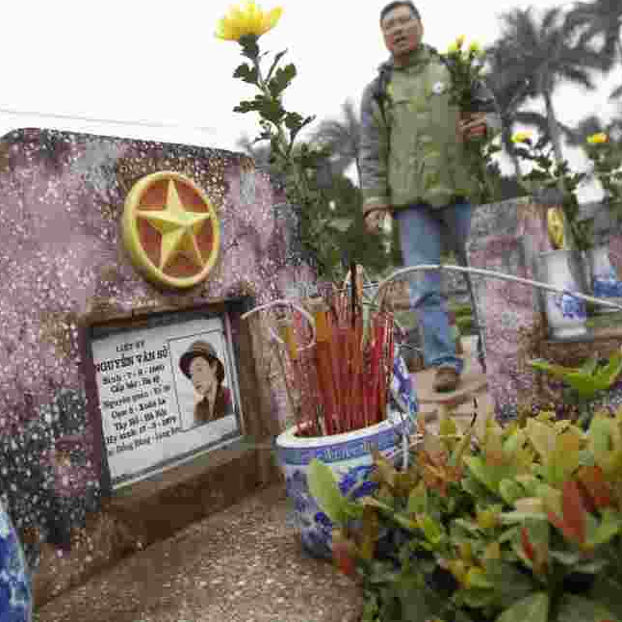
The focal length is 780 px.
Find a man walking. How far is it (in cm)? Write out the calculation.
Position in the image: (421, 170)
Opposite edges: (403, 2), (442, 389)
Size in the image = sqrt((442 - 403)^2 + (389 - 2)^2) = 389 px
Real size: about 165.0 cm
Depth = focal length * real size / size in the image = 780 * 165.0 / 389 = 330.8 cm
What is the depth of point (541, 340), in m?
2.949
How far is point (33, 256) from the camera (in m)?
1.802
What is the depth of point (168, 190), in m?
2.079
